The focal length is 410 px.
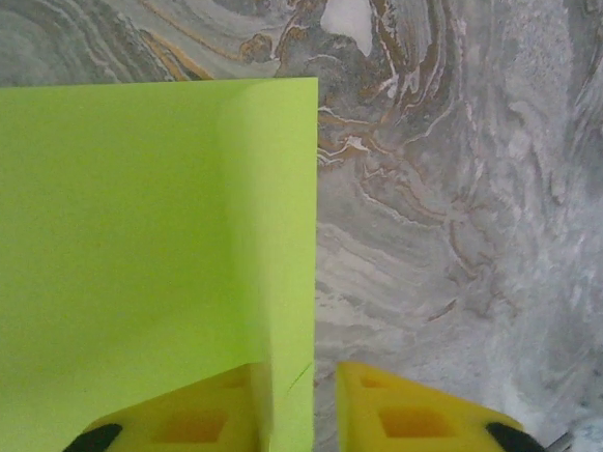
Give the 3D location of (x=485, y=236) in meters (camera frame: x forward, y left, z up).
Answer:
(0.213, -0.096, -0.006)

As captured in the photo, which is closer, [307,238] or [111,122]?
[111,122]

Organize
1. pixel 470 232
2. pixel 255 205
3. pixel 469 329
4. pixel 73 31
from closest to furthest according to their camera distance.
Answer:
pixel 73 31 → pixel 255 205 → pixel 470 232 → pixel 469 329

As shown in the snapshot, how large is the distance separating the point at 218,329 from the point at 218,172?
0.150ft

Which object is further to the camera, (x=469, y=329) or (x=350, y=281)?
(x=469, y=329)

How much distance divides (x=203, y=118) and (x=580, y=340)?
1.614 ft

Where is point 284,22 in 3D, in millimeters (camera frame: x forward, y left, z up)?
(104, 4, 52)

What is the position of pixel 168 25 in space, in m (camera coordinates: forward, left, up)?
(0.086, 0.028, 0.043)

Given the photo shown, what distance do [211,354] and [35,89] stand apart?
0.080 meters

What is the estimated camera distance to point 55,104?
0.249 feet

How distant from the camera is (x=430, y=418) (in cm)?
7.0

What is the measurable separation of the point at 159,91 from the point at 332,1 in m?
0.056

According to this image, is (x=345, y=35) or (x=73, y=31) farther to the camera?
(x=345, y=35)

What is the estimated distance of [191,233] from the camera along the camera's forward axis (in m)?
0.101

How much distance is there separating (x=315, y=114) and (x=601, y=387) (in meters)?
0.699

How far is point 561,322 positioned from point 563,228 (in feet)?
0.401

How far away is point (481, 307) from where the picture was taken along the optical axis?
237 millimetres

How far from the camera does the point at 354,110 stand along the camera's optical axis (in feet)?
0.420

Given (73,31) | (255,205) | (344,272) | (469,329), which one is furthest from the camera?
(469,329)

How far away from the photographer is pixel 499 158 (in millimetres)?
197

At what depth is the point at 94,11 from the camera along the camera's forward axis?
0.254 ft

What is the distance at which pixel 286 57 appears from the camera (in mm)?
107

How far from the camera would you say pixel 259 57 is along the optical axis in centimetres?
10.2
